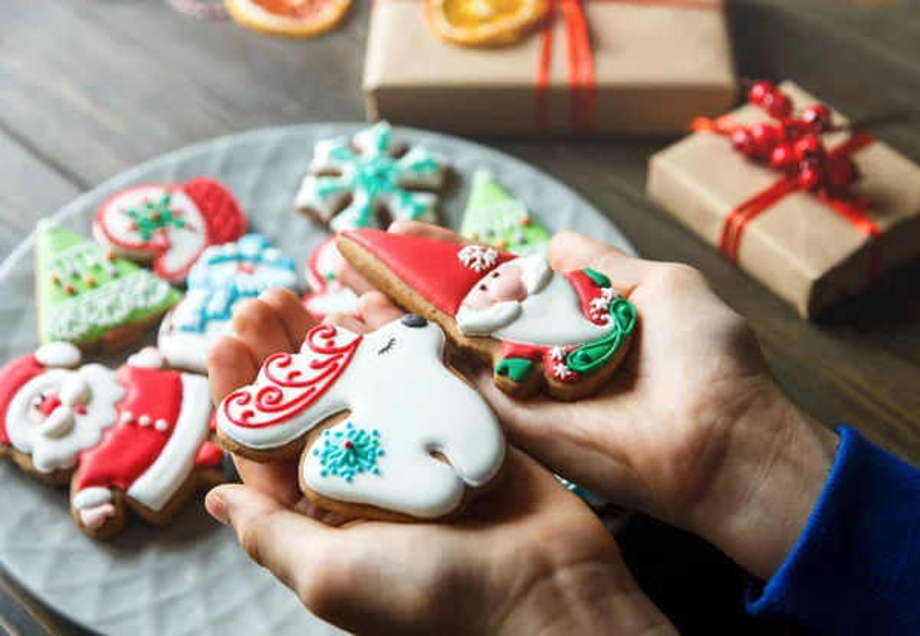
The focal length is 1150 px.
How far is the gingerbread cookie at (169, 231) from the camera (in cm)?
56.2
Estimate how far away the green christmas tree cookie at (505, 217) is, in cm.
56.4
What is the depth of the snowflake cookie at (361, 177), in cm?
57.8
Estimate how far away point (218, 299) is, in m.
0.533
